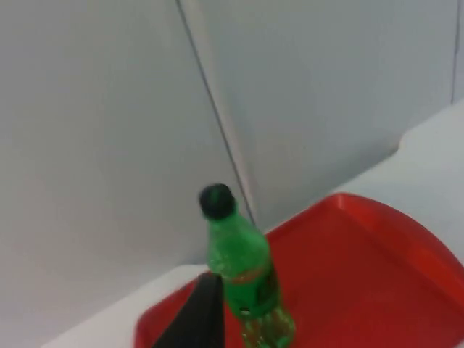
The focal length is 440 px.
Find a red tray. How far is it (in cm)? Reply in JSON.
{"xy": [370, 279], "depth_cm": 54.6}
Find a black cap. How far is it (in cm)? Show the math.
Pixel: (218, 203)
Edge pixels: (211, 185), (223, 218)
Apparent size = √((223 − 211)² + (218 − 185)²) = 35 px
Real size ≈ 3.0 cm
Distance = focal length × real size / apparent size = 440 × 3.0 / 35 = 37.7 cm
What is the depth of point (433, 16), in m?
0.625
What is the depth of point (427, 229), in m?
0.585
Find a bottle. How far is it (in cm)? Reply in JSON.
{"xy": [239, 250], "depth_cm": 38.8}
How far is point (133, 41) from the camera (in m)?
0.445
